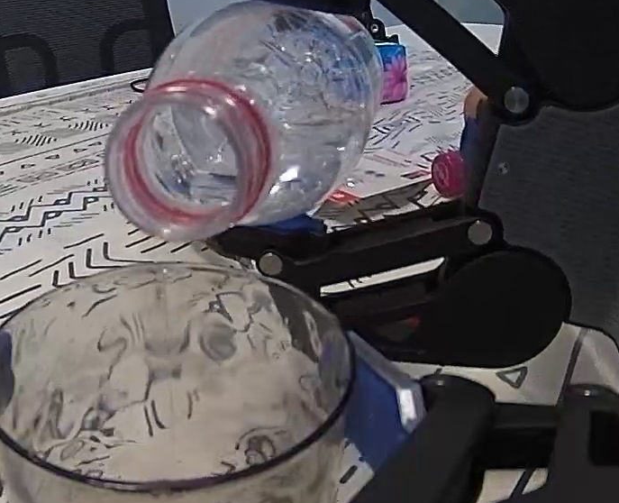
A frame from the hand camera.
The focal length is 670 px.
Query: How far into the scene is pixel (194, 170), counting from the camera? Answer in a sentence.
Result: It's 14.2 centimeters away.
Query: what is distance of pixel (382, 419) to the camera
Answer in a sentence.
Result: The camera is 10.9 centimeters from pixel (382, 419).
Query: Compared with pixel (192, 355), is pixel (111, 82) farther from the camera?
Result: yes
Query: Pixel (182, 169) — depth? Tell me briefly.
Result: About 14.1 centimeters.
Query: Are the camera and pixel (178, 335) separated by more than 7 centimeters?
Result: yes
